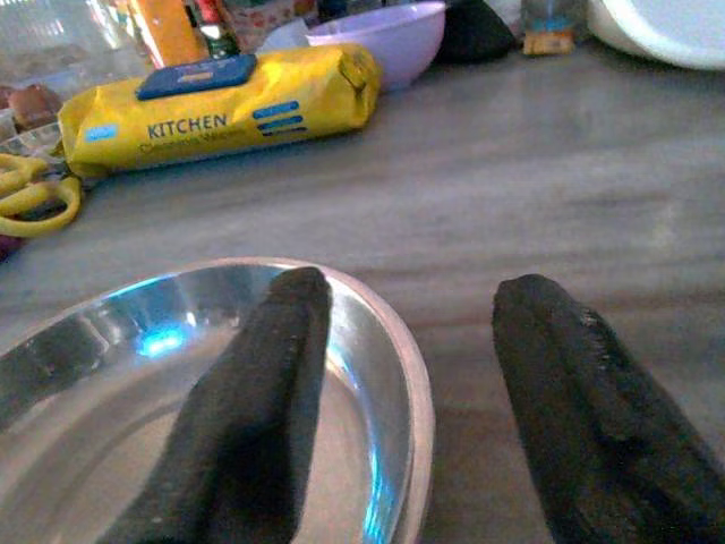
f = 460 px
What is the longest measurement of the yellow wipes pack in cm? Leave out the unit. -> 25
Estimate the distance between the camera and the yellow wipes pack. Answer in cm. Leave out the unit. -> 33
